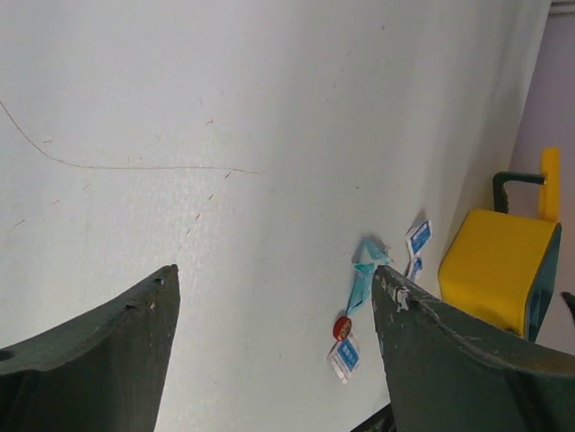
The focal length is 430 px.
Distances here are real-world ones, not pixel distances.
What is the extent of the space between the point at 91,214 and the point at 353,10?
0.259 m

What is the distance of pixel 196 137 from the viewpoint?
10.16 inches

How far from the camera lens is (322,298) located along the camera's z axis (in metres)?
0.417

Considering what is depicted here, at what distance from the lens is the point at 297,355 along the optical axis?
40.6 centimetres

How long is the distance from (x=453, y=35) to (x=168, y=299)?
19.65 inches

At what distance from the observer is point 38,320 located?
0.689 ft

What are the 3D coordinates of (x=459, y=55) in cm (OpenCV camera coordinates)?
(21.0, -19.7, 53.4)

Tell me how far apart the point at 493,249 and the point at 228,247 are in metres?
0.492

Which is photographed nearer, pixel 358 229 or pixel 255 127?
pixel 255 127

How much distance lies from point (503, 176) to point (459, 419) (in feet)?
2.484

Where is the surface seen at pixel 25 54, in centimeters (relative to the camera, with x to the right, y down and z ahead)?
(-11.1, -6.8, 18.0)

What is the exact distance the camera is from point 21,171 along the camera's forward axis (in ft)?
0.618

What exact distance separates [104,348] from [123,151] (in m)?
0.161

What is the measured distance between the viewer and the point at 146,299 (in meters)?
0.109

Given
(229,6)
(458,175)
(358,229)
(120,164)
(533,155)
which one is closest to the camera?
(120,164)

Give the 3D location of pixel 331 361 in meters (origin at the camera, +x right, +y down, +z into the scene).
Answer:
(0.047, 0.154, 0.459)

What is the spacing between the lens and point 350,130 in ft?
1.266

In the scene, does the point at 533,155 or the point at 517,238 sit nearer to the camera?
the point at 517,238

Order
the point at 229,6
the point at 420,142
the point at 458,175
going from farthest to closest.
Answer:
the point at 458,175 → the point at 420,142 → the point at 229,6

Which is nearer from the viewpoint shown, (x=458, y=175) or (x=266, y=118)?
(x=266, y=118)

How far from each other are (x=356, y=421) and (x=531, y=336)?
330 mm

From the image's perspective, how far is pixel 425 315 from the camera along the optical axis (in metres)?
0.097

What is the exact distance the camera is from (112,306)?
10.2 cm
